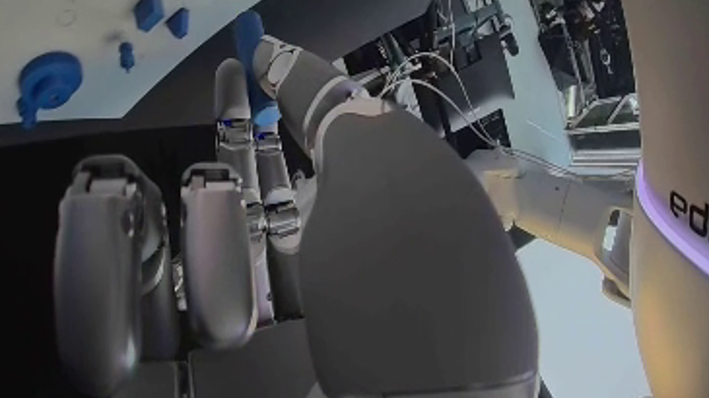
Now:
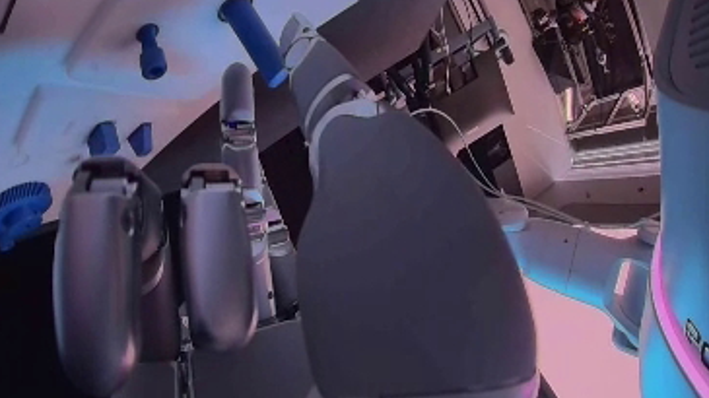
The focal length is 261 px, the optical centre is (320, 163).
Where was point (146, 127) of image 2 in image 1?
[185, 13]
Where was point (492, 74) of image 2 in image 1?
[495, 58]
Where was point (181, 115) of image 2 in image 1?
[214, 14]
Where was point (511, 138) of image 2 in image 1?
[512, 129]
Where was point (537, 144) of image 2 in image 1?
[537, 138]
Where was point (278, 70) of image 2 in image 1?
moved
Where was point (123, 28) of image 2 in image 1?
out of view
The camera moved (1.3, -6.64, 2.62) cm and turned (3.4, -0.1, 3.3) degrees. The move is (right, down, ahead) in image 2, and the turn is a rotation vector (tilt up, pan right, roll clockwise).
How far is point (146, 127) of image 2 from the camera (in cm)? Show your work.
Match in image 1: (185, 13)
Lens distortion: too large to triangulate
Estimated depth ≈ 17.8 cm
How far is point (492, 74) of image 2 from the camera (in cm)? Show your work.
Match in image 1: (495, 58)
Lens distortion: too large to triangulate
Estimated depth ≈ 123.3 cm
